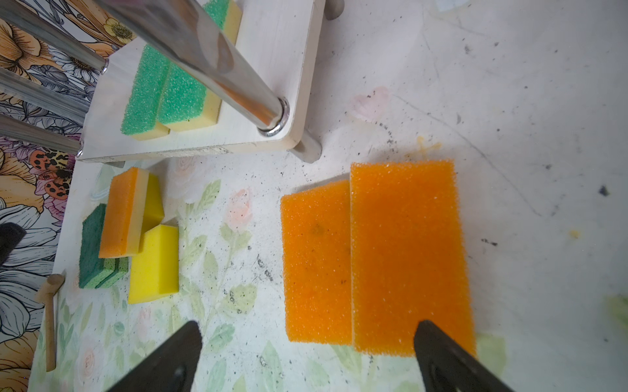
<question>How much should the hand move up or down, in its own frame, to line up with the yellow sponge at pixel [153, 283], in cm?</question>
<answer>12 down</answer>
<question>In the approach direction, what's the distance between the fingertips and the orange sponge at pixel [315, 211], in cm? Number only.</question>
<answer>10</answer>
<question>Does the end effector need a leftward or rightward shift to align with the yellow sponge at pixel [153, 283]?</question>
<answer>left</answer>
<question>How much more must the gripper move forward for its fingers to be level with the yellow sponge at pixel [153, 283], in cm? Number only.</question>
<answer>15</answer>
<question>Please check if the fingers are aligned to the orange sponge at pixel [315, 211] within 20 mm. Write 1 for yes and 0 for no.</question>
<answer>1</answer>
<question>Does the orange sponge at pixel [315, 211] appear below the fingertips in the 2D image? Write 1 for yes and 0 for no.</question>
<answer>0</answer>
